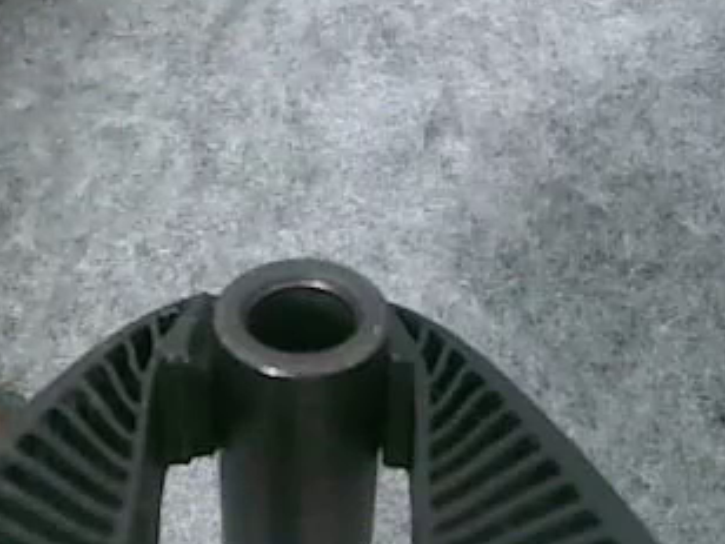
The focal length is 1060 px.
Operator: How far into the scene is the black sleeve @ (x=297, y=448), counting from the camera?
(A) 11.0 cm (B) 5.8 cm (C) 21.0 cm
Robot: (A) 11.0 cm
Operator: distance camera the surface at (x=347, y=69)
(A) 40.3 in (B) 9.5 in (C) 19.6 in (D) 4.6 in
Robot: (B) 9.5 in
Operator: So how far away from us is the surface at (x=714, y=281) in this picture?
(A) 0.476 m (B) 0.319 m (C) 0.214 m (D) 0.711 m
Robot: (C) 0.214 m
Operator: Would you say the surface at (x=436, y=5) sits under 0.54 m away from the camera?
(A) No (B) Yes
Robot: (B) Yes
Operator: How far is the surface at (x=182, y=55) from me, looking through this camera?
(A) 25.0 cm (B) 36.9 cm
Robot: (A) 25.0 cm
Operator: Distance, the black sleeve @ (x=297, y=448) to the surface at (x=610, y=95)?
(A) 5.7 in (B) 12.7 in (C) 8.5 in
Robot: (A) 5.7 in
